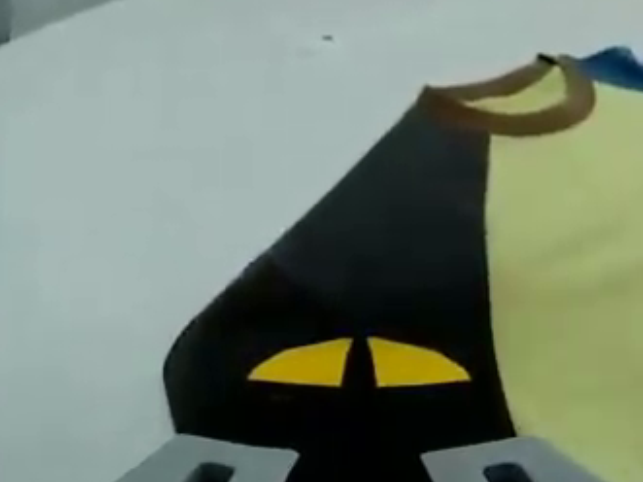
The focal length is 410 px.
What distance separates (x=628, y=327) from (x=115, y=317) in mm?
190

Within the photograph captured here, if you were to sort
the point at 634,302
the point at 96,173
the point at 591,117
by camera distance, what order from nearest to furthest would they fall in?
the point at 634,302 < the point at 591,117 < the point at 96,173

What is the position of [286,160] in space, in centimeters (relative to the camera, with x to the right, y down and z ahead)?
(-1.9, -4.2, 21.3)

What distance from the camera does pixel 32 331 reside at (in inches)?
5.81

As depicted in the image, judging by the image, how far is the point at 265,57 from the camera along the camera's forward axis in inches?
12.48

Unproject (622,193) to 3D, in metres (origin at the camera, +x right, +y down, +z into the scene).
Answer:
(0.138, -0.015, 0.153)

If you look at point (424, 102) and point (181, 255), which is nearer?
point (181, 255)

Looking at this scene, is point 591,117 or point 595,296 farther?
point 591,117

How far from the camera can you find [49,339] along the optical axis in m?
0.145

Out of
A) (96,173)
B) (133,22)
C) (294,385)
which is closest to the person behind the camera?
(294,385)

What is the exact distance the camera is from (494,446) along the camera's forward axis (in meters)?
0.068

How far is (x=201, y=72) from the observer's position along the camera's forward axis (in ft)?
1.023

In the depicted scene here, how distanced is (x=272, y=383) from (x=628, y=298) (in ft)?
0.405

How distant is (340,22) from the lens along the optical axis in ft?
1.203

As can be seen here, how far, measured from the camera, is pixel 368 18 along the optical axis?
1.205 ft

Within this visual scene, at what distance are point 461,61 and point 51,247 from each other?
301 millimetres

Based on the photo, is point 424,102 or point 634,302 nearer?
point 634,302

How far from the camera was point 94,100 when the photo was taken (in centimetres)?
30.4

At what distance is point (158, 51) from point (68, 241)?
26.7cm

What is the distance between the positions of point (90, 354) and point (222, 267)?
0.221 ft

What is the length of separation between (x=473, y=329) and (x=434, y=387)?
0.045m

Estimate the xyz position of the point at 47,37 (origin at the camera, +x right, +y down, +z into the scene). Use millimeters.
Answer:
(-485, -312, 531)

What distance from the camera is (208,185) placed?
0.204 metres
